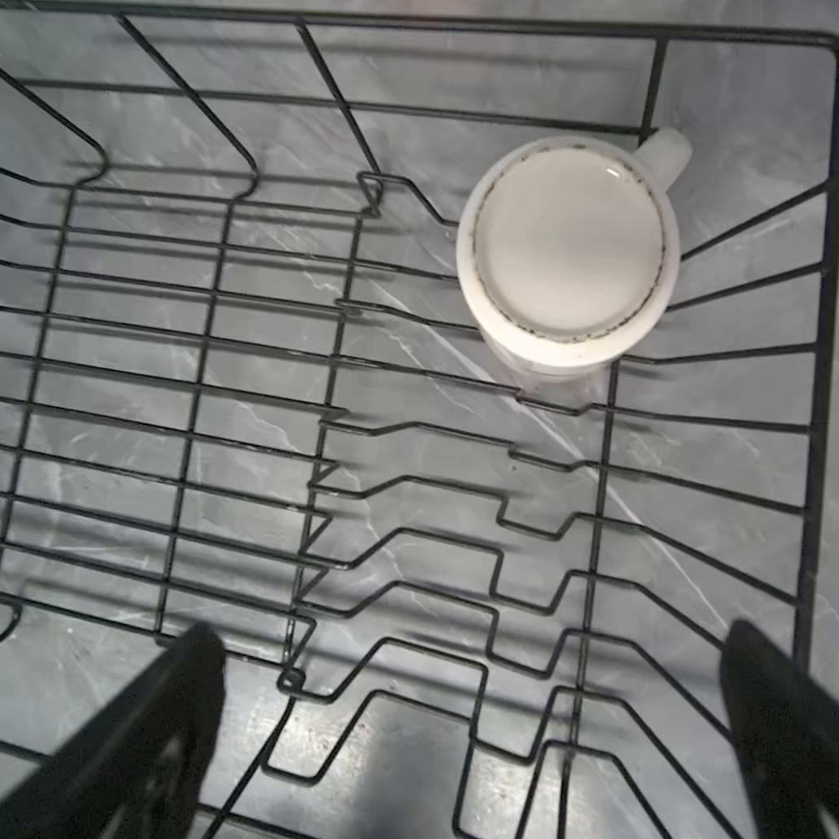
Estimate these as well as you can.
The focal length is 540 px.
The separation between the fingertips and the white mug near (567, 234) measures 13.9 centimetres.
